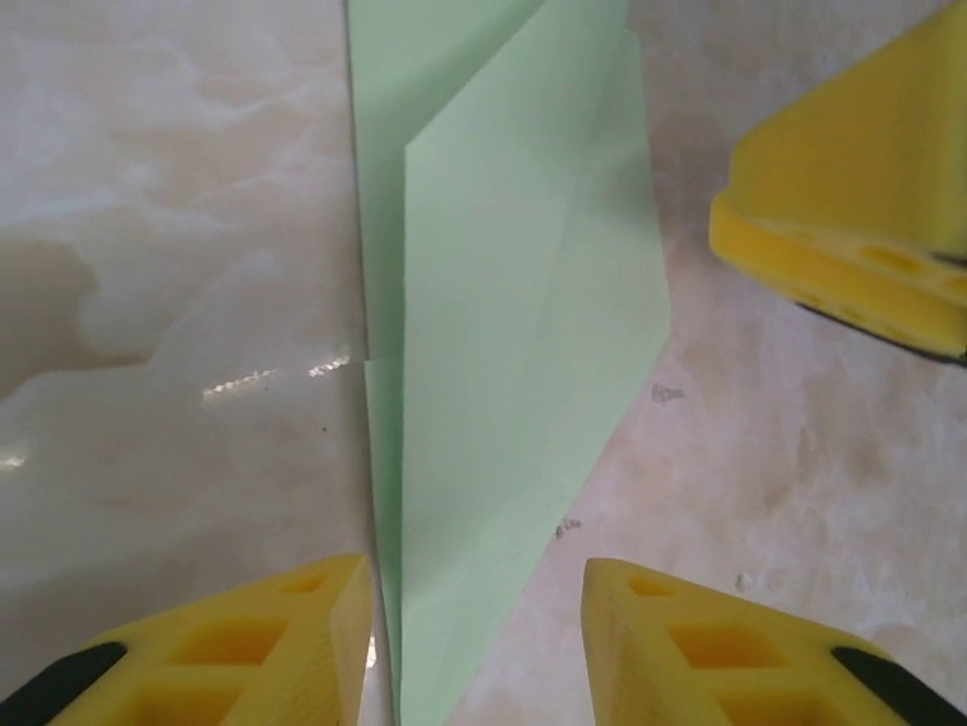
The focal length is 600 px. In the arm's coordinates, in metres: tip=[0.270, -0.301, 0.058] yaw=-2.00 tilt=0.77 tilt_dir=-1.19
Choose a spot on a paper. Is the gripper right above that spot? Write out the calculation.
Paper: at (538, 298)
Spot straight below the gripper: (367, 536)
Error right in the image ~ 0.045 m
Error up in the image ~ 0.058 m
Image right, in the arm's axes = (cos(yaw), sin(yaw)) = (cos(-2.00), sin(-2.00)) = (-0.416, -0.909)
Image up, in the arm's axes = (-sin(yaw), cos(yaw)) = (0.909, -0.416)
Move = error right * image right + error up * image up = 0.045 * (-0.416, -0.909) + 0.058 * (0.909, -0.416) = (0.034, -0.065) m
Goal = tip + move = (0.270, -0.301) + (0.034, -0.065) = (0.304, -0.366) m
Length of the move = sqrt(0.034**2 + (-0.065)**2) = 0.073 m
Lined up (within 0.02 m)? 0.073 >= 0.02, so no
